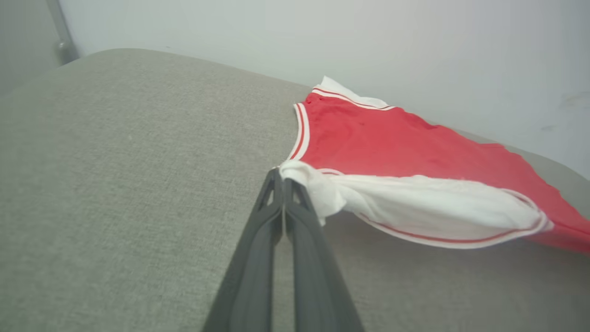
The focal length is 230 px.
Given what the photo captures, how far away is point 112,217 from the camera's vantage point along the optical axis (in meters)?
0.171

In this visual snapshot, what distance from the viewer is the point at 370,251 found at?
198 mm

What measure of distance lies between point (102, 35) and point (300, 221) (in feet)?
2.688

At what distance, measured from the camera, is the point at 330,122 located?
0.338 meters

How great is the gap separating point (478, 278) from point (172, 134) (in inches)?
13.35

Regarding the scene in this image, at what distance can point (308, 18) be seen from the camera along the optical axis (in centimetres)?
52.5

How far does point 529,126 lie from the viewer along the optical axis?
25.56 inches

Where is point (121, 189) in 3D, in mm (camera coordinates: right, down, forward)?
(-146, 27, 188)

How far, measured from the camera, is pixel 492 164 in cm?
36.3

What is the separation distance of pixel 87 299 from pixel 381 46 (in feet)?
2.131

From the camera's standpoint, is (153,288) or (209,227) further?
(209,227)

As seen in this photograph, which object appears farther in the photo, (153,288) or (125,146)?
(125,146)

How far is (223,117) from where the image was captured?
289mm

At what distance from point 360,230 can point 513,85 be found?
69.3 cm

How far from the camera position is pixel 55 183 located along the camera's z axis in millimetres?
179

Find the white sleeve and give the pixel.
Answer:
(415, 203)

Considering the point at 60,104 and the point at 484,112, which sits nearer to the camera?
the point at 60,104

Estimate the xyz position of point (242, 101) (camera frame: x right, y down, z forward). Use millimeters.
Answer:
(-75, -82, 328)
